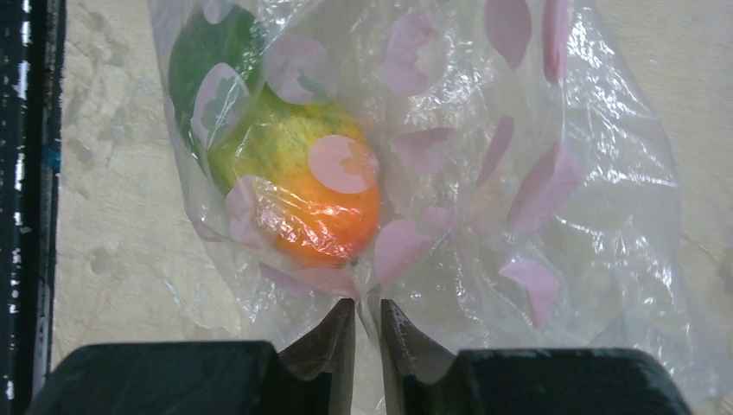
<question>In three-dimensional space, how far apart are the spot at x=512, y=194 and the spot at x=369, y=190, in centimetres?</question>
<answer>Roughly 8.1 centimetres</answer>
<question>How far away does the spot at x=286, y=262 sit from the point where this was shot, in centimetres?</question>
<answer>Roughly 15.5 centimetres</answer>
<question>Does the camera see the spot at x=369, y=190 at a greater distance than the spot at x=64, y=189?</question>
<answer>No</answer>
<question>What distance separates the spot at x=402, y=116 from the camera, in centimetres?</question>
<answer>Roughly 18.5 centimetres</answer>
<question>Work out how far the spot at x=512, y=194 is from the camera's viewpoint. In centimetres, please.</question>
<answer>Roughly 18.8 centimetres</answer>
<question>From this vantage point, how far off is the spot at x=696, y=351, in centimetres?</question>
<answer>Roughly 19.5 centimetres</answer>
